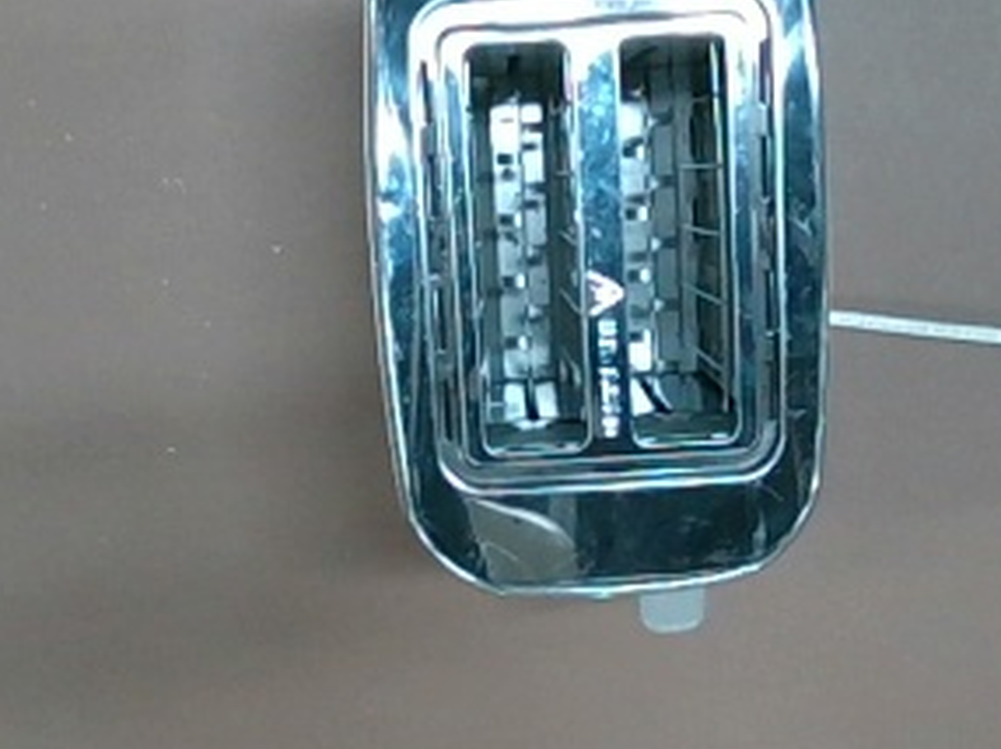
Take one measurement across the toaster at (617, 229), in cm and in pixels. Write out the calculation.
Actual size ≈ 15.5 cm
Edge pixels: (374, 237), (825, 224)
Size in the image = √((825 − 374)² + (237 − 224)²) = 451 px
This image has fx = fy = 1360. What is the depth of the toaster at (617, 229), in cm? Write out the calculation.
Depth = focal length × actual size ÷ size in the image = 1360 × 15.5 ÷ 451 = 46.7 cm
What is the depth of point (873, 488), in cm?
65.9
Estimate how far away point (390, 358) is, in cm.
47.2
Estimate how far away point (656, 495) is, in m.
0.47
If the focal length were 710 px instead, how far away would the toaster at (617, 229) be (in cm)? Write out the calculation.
Depth = focal length × actual size ÷ size in the image = 710 × 15.5 ÷ 451 = 24.4 cm
